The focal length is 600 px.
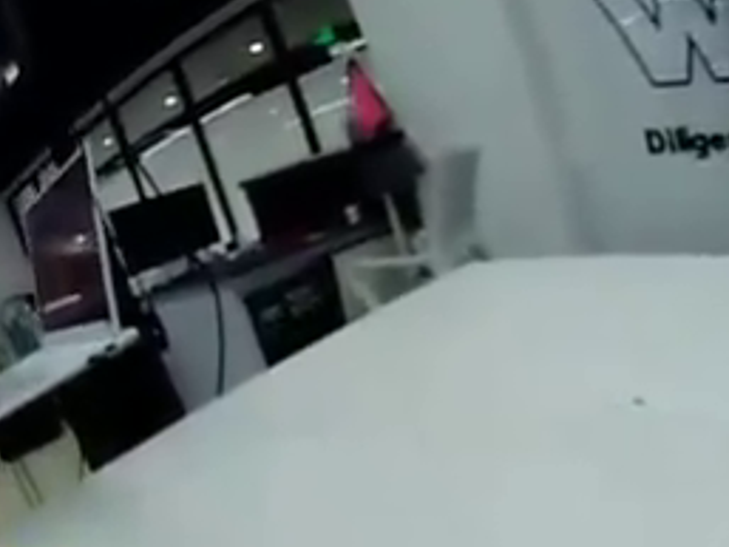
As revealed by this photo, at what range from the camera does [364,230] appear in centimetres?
256.5

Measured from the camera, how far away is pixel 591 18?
2.16 meters

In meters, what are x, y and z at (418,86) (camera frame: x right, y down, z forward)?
(0.243, -0.815, 2.488)

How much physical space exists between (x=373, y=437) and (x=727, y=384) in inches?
12.53

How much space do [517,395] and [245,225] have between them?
13.397 ft

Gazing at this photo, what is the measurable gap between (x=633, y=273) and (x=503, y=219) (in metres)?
1.51

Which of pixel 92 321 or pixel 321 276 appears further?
pixel 321 276

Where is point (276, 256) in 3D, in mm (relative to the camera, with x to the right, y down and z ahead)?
(-350, -73, 2429)

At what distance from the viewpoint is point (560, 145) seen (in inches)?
90.54

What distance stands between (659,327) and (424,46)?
2087mm

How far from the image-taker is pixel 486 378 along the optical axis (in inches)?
22.37

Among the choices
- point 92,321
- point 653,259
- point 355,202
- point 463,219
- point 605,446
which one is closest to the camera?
point 605,446

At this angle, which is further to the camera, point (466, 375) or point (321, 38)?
point (321, 38)

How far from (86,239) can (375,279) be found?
4.474 feet

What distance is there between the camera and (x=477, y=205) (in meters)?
2.35

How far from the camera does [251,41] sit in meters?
3.98

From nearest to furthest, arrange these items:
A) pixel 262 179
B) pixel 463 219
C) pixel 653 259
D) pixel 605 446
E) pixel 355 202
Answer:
pixel 605 446
pixel 653 259
pixel 463 219
pixel 355 202
pixel 262 179

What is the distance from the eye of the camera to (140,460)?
573 mm

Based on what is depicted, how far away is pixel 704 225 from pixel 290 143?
3.33 meters

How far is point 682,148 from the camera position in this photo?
7.148 ft

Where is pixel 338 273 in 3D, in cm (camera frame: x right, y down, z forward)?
(-10.2, 0.0, 243.7)

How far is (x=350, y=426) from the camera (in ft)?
1.72

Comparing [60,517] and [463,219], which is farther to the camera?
[463,219]
